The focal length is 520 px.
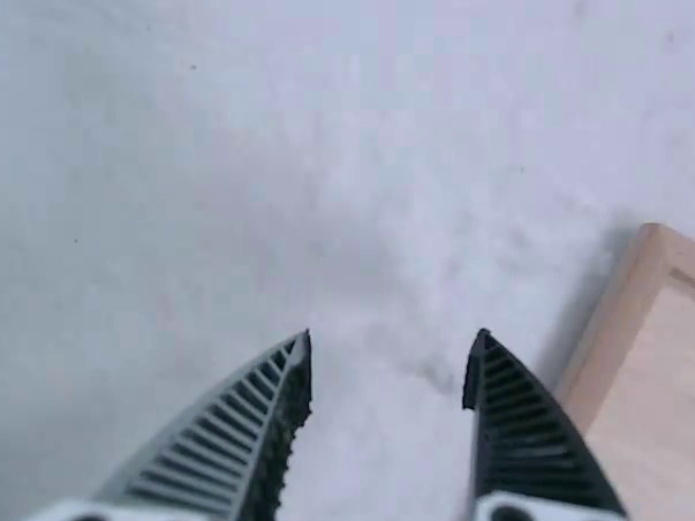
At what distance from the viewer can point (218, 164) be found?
152mm

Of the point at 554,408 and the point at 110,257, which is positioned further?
the point at 110,257

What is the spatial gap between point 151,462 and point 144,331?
7.1 centimetres

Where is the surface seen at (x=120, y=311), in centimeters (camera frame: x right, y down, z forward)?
(-6.6, 1.5, 15.2)

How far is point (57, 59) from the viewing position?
151mm

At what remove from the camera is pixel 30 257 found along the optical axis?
151 mm

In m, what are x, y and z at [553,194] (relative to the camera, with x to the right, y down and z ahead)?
(0.059, -0.019, 0.154)

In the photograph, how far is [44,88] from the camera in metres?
0.151

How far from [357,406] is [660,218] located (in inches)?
4.06

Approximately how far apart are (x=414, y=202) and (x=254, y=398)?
0.075 metres

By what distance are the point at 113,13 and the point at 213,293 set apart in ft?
0.286

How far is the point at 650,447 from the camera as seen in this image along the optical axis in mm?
155

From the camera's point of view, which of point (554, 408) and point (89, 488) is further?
point (89, 488)

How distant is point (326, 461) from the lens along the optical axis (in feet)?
0.509

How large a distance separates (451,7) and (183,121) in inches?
3.32

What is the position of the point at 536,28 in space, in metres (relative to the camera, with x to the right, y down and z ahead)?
(0.054, -0.067, 0.153)

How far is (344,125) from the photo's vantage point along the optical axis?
152mm

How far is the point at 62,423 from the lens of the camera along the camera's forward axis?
15.3 centimetres

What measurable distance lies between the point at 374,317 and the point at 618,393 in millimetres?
73

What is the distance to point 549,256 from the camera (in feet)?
0.506

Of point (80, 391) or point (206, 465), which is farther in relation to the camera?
point (80, 391)
